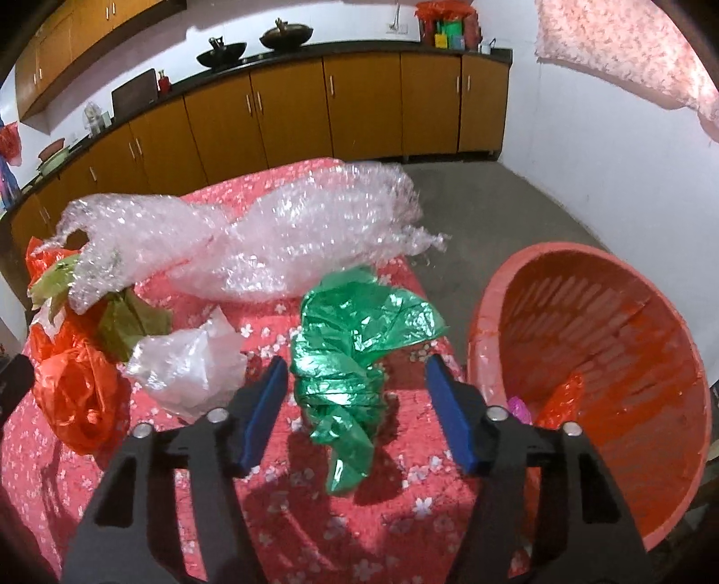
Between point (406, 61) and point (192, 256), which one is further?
point (406, 61)

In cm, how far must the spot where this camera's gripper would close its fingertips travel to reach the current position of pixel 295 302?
7.5

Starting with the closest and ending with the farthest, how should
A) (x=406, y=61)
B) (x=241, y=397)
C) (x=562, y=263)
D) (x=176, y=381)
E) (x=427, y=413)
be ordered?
(x=241, y=397)
(x=176, y=381)
(x=427, y=413)
(x=562, y=263)
(x=406, y=61)

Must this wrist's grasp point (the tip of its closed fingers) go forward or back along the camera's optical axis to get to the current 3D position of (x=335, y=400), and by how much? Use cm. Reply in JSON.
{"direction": "back", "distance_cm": 3.1}

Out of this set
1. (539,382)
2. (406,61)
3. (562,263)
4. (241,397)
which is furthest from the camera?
(406,61)

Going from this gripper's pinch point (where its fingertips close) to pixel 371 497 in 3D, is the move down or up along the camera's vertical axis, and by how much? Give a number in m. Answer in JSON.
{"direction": "down", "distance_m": 0.054}

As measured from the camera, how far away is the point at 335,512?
9.3 cm

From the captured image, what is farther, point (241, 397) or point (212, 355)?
point (212, 355)

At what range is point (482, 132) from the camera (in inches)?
56.97

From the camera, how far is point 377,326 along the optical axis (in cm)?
12.3

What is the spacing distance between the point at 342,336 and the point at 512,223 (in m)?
1.26

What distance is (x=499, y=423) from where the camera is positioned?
2.56 inches

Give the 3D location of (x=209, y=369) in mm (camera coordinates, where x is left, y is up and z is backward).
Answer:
(68, -35, -109)

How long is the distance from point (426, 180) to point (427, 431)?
1.51m

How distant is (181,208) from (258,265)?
0.07m

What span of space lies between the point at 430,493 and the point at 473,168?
72.36 inches

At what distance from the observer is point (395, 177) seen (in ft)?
0.46

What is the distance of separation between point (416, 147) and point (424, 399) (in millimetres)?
1685

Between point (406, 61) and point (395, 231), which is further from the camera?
point (406, 61)

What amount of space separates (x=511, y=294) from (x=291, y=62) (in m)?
1.49

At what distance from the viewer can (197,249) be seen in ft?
0.50

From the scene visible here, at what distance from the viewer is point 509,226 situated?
1.09m

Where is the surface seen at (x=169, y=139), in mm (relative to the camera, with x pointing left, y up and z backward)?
(1053, 854, -1093)

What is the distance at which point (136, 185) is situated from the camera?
3.894ft

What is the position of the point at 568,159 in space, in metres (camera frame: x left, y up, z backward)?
(-1.112, 0.708, -1.012)

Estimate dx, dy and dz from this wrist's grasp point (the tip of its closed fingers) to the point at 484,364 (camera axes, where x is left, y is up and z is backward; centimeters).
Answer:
(-6.6, -0.2, -0.4)

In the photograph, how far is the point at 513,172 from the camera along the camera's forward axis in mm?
1518
